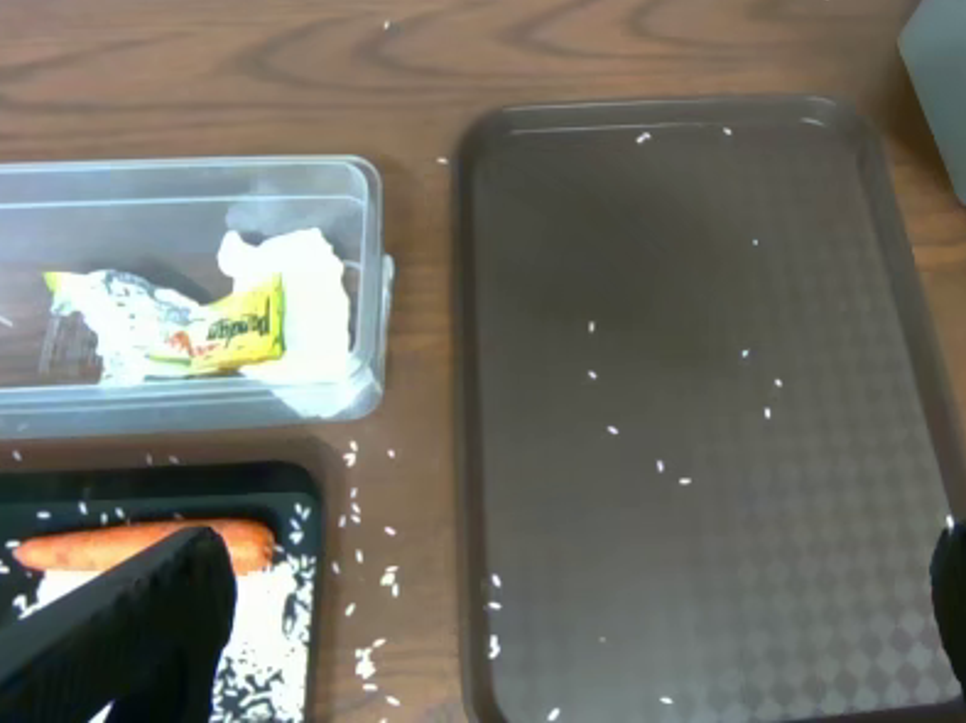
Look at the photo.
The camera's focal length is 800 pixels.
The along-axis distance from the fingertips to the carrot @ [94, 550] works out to 9.5 inches.
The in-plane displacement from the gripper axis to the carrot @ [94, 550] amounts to 10.3 inches to the left and 9.4 inches down.
